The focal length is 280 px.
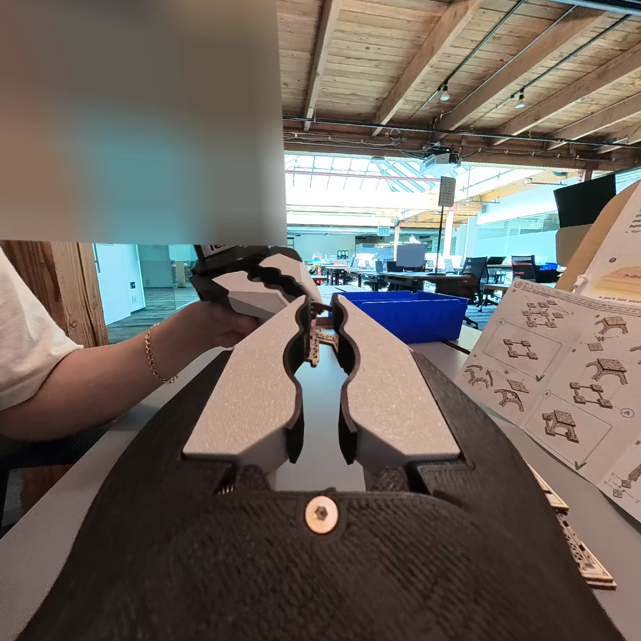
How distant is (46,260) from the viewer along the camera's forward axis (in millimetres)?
644

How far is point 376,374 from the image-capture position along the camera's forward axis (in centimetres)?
8.4

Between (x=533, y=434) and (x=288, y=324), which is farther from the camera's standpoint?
(x=533, y=434)

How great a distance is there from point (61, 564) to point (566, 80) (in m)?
6.274

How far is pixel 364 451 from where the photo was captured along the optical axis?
7.0 centimetres

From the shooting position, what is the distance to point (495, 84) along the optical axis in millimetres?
3822

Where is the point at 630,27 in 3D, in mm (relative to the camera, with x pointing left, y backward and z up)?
(-3411, -3046, 3223)

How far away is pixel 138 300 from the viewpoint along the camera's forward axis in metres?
4.709

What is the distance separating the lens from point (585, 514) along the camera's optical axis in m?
0.207

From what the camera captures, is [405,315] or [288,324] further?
[405,315]

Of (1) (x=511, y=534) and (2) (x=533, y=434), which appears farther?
(2) (x=533, y=434)

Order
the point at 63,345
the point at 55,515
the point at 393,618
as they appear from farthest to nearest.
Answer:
the point at 63,345 → the point at 55,515 → the point at 393,618

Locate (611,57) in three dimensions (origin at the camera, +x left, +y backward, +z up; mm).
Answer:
(-3653, -3473, 3305)

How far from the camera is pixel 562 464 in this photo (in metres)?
0.258

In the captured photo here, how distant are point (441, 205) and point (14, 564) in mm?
3832

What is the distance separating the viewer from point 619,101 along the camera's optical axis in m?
4.268

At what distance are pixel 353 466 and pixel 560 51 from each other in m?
5.423

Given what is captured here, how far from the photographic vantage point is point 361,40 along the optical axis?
10.566 ft

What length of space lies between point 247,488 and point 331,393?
0.351 m

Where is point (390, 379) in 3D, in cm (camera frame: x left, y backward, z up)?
(-2.1, -8.3, -1.8)

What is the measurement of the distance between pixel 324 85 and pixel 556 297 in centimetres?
499.6

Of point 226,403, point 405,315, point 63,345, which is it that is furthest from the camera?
point 405,315

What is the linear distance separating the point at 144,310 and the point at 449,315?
5297 millimetres
